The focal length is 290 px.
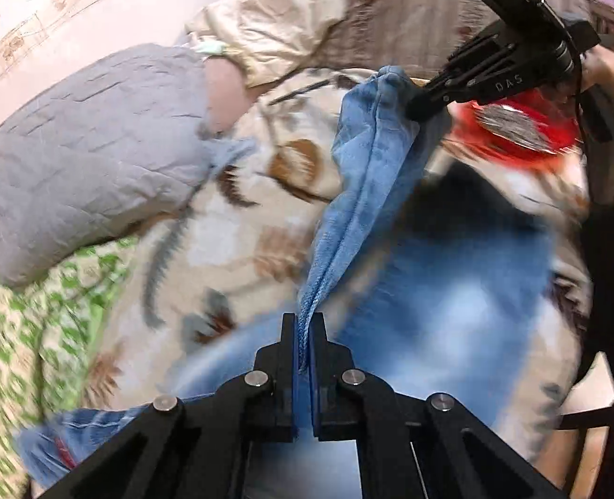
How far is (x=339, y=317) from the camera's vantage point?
26.0cm

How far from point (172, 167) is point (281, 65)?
16.42 inches

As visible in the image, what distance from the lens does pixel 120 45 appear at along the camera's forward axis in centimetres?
54.4

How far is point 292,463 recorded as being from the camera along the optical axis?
20.2cm

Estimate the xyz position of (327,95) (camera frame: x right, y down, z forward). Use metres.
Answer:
(0.044, -0.323, 0.548)

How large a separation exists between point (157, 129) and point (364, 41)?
0.49 m

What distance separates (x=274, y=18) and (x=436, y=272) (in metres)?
0.69

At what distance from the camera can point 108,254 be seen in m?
0.41

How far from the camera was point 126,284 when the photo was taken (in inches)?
16.11

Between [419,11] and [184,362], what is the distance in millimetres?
751

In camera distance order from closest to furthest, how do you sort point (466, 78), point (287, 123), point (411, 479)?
point (411, 479) < point (466, 78) < point (287, 123)

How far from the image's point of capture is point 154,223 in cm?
47.1

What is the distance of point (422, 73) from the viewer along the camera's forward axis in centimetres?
48.1

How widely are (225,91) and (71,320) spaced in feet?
1.88

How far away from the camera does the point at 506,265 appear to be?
0.24m

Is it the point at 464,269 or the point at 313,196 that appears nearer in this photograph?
the point at 464,269

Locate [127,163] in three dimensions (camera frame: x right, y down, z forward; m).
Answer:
(-0.283, -0.135, 0.379)

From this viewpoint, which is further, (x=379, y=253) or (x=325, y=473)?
(x=379, y=253)

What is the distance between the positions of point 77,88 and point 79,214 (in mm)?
254

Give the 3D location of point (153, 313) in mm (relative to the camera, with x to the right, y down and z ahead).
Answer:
(-213, 91, 358)

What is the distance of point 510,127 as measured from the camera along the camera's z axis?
0.36 m

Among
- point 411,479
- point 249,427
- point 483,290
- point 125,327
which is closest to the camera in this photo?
point 411,479

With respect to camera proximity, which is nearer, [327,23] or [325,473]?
[325,473]
